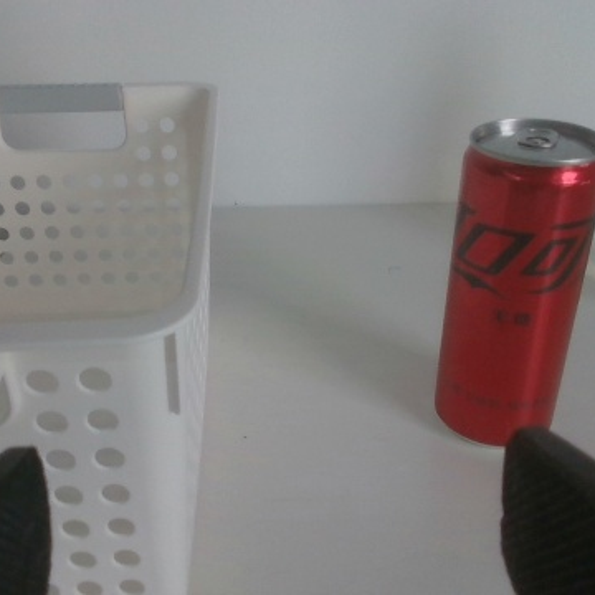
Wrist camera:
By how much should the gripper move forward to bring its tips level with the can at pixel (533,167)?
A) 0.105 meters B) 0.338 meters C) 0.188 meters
C) 0.188 meters
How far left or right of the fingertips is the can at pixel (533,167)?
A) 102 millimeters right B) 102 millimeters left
A) 102 millimeters right
